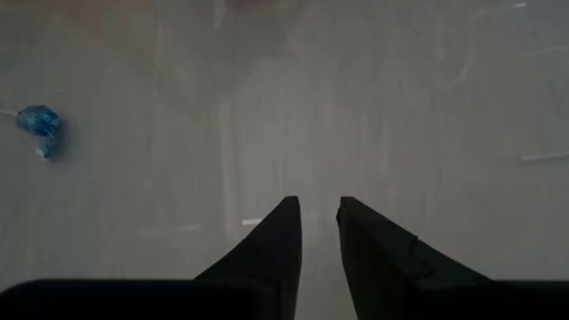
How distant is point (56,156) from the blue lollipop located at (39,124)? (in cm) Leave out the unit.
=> 2.4
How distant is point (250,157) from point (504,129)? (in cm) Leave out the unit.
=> 15.3
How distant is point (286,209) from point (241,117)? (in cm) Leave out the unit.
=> 13.7
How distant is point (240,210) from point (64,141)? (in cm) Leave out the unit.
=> 13.6
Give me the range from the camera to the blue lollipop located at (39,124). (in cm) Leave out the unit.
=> 22.2
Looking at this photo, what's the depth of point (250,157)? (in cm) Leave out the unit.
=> 21.4
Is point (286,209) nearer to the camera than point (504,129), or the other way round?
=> point (286,209)
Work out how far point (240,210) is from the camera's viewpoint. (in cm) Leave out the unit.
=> 20.6
